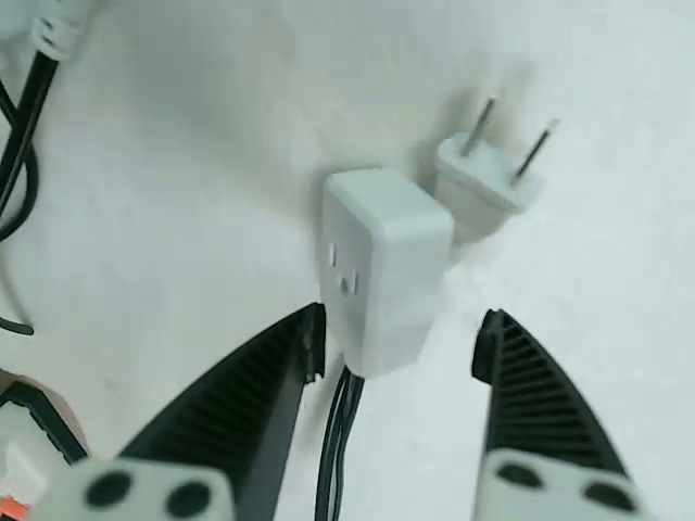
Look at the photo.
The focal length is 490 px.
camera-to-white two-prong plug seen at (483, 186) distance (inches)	5
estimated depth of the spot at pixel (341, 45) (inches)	4
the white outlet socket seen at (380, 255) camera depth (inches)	4
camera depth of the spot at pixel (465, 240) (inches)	5
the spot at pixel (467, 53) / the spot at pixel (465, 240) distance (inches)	2
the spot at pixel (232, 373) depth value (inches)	4
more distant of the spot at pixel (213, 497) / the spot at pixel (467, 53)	spot at pixel (467, 53)
